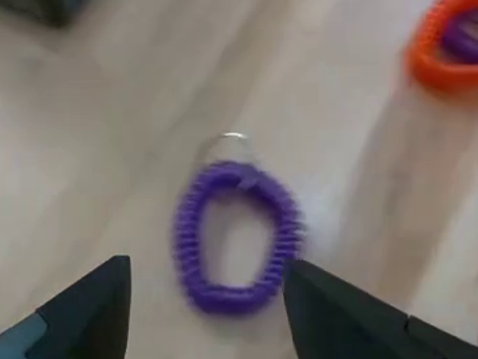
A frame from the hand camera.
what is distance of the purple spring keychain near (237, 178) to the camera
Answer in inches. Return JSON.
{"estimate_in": 6.6}
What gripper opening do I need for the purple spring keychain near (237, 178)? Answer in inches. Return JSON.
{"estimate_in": 1.9}
